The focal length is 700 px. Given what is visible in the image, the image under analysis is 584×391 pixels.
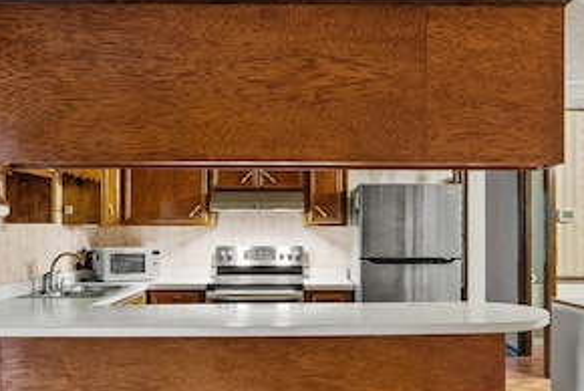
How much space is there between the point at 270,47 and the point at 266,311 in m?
1.32

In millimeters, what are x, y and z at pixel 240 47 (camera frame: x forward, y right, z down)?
(3290, -237, -683)

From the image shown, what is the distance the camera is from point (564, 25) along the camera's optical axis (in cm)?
351

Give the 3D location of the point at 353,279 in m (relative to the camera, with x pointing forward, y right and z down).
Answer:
(5.73, 0.51, 0.69)

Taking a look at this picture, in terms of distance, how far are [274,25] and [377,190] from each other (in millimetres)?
2345

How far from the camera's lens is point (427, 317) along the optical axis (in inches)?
127

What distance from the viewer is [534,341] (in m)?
7.40

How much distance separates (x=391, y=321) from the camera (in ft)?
10.1

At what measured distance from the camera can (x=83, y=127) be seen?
330cm

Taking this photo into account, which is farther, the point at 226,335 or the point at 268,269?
the point at 268,269

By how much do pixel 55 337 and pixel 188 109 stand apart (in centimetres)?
120

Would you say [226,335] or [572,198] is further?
[572,198]

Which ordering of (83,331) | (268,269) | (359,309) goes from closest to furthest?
(83,331) → (359,309) → (268,269)

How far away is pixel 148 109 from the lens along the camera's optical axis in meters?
3.29

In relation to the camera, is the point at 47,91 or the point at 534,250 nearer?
the point at 47,91

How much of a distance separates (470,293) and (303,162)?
338 cm

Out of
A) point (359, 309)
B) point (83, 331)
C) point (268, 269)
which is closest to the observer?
point (83, 331)

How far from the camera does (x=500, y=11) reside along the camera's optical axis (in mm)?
3312

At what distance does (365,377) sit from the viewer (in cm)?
322

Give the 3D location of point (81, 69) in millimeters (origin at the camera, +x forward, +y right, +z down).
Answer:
(3302, -978, -581)

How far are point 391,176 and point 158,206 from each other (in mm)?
1964

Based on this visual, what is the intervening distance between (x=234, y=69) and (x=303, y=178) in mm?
2516

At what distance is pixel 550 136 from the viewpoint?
330 cm
